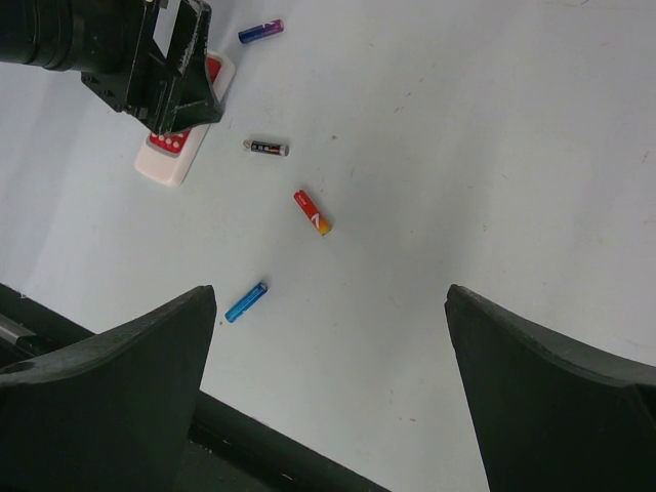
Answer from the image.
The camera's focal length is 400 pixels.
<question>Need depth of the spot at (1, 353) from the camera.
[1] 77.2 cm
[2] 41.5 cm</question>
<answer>2</answer>
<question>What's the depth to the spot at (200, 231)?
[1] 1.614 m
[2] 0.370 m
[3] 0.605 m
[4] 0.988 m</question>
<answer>2</answer>
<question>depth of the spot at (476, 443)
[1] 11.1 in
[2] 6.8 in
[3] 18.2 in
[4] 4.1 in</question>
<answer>1</answer>
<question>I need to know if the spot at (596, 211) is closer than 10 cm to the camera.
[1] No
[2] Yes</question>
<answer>1</answer>
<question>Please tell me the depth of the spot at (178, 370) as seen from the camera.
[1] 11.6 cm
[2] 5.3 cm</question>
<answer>1</answer>
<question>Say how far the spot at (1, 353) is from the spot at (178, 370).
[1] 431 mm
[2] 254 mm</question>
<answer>1</answer>
